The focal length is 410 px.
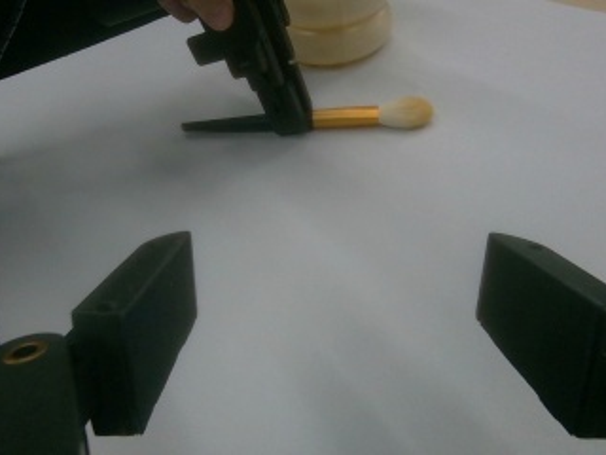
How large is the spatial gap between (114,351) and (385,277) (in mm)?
157

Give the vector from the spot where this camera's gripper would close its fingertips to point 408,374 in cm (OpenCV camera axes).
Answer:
(3.7, 5.5, 6.1)

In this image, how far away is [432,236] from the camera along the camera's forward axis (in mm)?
220

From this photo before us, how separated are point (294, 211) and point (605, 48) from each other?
27.9 cm

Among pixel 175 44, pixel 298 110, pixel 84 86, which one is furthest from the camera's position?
pixel 175 44

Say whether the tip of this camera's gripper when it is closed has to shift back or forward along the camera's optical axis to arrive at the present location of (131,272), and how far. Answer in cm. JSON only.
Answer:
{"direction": "back", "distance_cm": 3.3}

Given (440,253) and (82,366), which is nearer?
(82,366)

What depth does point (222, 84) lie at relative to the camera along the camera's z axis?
1.171 feet

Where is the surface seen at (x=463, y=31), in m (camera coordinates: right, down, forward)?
(0.141, -0.173, 0.363)

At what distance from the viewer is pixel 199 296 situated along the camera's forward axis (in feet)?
0.701

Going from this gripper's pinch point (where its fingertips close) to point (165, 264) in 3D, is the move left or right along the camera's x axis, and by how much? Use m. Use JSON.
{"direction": "left", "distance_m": 0.035}

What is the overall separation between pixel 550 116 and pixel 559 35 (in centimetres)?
11.8

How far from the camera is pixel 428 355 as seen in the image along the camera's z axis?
17.8cm

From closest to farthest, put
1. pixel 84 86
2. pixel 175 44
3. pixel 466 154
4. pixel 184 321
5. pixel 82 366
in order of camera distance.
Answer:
1. pixel 82 366
2. pixel 184 321
3. pixel 466 154
4. pixel 84 86
5. pixel 175 44

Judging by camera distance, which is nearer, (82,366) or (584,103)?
(82,366)

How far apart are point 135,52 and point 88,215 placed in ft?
0.786

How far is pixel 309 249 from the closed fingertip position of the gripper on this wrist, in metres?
0.112

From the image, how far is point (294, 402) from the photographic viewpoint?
6.77 inches

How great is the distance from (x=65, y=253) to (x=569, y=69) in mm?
370

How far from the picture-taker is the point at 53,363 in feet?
0.199

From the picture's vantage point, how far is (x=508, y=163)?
0.812 feet

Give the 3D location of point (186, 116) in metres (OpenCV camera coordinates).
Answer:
(-0.094, -0.090, 0.331)

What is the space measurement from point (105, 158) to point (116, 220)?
74 mm

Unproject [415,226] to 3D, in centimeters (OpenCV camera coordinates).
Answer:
(6.1, 0.0, 22.5)

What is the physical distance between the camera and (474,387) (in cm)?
16.6

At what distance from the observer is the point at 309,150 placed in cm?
28.2

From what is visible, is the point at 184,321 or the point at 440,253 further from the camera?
the point at 440,253
